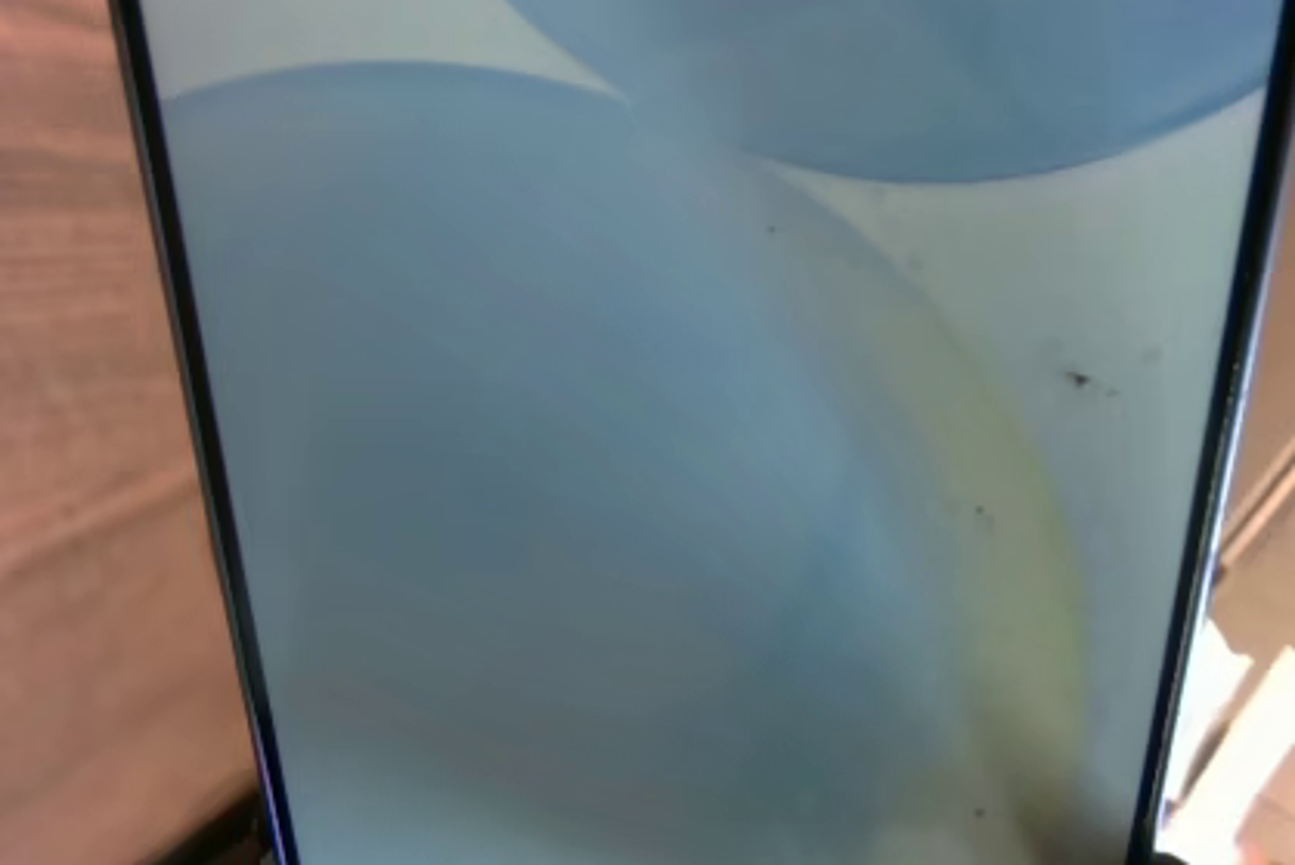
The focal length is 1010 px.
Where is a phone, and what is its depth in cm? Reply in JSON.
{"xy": [714, 283], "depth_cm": 6.8}
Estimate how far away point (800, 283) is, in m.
0.068
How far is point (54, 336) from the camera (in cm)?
23.0
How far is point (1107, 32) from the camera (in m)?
0.062
